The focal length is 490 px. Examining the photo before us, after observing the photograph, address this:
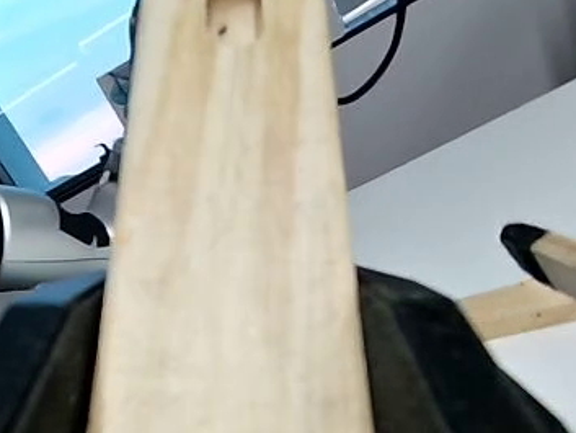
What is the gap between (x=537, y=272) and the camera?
209 millimetres

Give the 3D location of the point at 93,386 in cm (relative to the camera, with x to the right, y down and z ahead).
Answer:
(-2.8, 2.4, 6.6)

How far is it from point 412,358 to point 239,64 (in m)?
0.058

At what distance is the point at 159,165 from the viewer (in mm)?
82

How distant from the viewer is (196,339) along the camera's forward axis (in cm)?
7.0

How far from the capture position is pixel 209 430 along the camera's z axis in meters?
0.065

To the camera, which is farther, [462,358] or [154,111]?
[154,111]

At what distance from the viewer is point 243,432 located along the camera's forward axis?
65mm

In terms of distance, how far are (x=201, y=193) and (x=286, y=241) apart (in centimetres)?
1.6

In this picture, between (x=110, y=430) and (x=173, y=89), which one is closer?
(x=110, y=430)

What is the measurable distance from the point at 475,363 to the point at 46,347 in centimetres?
5.3

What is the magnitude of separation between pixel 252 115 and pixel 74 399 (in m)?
0.054

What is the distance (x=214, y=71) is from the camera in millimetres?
90

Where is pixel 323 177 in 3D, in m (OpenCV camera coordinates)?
(0.006, -0.006, 0.084)

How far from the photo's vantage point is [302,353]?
0.233ft

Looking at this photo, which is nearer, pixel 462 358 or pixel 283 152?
pixel 462 358

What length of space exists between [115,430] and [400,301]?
0.142 feet

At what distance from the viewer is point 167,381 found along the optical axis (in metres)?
0.066

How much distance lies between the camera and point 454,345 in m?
0.064

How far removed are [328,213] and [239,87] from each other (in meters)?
0.028

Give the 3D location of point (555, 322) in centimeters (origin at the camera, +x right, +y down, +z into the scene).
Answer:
(18.1, 7.4, 36.6)
